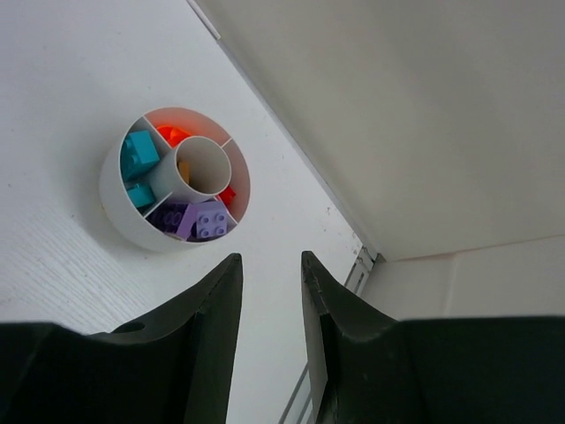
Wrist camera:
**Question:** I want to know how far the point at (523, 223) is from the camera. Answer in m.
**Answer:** 0.540 metres

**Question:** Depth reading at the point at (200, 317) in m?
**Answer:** 0.080 metres

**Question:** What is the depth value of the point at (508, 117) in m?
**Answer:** 0.457 metres

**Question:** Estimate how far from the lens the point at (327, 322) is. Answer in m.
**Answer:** 0.074 metres

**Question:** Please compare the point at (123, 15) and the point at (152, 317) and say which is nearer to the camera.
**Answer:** the point at (152, 317)

